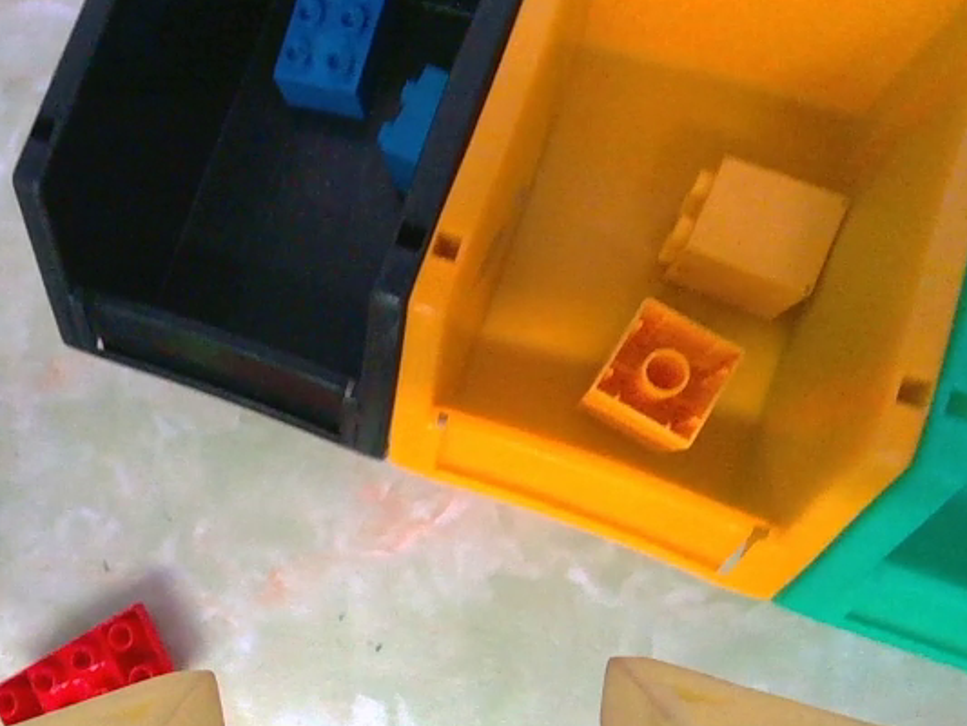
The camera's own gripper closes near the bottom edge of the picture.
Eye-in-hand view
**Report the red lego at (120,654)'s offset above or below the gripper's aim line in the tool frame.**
You'd move 10.2 cm down.

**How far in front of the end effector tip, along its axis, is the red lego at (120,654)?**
The red lego at (120,654) is 11.7 cm ahead.

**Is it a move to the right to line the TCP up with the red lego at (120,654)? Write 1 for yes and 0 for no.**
0

